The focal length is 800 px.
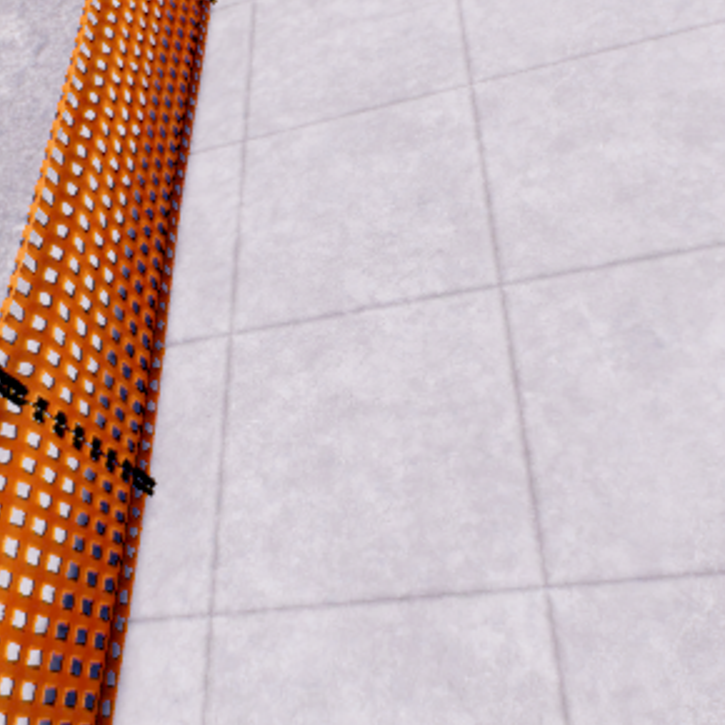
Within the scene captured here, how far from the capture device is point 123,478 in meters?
3.22

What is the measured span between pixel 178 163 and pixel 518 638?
293 centimetres

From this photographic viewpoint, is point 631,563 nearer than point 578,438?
Yes

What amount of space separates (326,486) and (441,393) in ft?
1.94

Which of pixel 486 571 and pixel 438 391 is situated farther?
pixel 438 391

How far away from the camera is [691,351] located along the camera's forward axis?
3.05 meters

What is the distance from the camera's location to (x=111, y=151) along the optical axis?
3.42 metres

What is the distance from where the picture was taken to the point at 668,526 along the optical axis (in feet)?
9.16

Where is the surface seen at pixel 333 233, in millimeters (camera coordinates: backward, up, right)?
(-3814, 629, -144)

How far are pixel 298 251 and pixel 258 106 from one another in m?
1.12

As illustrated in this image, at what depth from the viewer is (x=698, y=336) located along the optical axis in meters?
3.07

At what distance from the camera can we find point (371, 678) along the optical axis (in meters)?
2.82

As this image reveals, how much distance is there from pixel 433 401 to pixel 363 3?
8.66ft

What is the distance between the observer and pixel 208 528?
10.7 feet

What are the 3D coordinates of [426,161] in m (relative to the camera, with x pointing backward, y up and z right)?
(-3.87, 0.99, 0.31)

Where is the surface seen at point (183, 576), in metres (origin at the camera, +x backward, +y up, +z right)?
(-3.19, -0.84, -0.71)

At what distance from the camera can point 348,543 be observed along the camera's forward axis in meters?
3.07

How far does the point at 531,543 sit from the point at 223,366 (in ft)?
5.11

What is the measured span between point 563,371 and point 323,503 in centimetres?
107

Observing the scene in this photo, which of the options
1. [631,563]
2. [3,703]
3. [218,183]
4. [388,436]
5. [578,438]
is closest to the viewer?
[3,703]

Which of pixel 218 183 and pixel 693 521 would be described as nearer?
pixel 693 521

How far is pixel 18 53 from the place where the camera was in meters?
5.69

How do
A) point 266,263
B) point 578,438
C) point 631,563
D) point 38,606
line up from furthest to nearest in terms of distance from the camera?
point 266,263 > point 578,438 > point 631,563 > point 38,606
